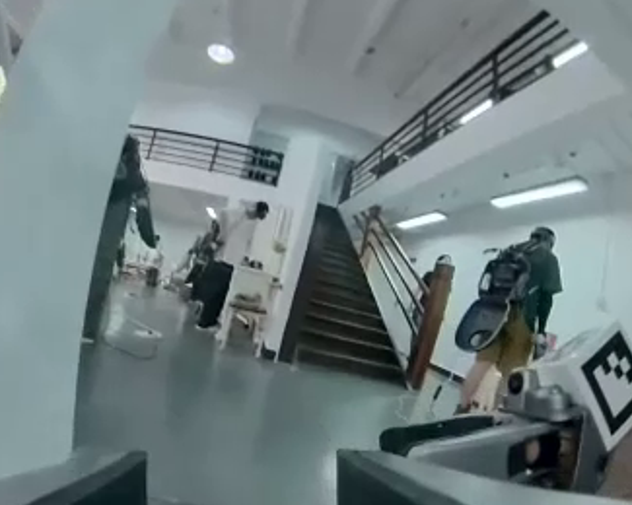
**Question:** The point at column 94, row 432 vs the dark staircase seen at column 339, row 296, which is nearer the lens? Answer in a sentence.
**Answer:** That's the point at column 94, row 432.

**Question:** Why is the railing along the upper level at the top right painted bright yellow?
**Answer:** The railing along the upper level is not bright yellow; it is dark.

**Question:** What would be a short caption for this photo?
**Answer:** Indoor space with people near a staircase

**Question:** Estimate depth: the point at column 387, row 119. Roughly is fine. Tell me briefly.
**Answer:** Approximately 7.0 m.

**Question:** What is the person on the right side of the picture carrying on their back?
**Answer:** A backpack

